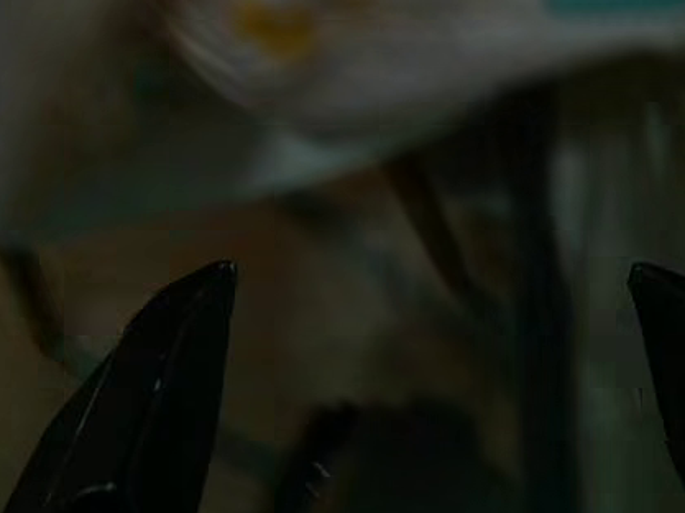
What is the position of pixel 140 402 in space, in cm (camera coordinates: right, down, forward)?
(-2.3, 1.6, 7.9)

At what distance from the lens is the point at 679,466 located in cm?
9.7

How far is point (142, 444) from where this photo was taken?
0.247ft

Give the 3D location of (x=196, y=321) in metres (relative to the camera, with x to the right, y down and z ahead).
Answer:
(-0.020, 0.009, 0.094)

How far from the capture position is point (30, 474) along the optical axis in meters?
0.075

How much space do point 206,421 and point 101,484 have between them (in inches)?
1.02

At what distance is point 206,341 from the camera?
0.322ft

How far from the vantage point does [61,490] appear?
7.2 cm

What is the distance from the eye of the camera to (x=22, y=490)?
7.4cm

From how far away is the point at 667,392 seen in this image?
0.325 feet

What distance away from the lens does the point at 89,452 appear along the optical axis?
0.074 meters

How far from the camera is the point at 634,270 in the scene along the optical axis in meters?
0.112

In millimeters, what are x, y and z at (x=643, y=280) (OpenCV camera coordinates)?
(50, 4, 108)
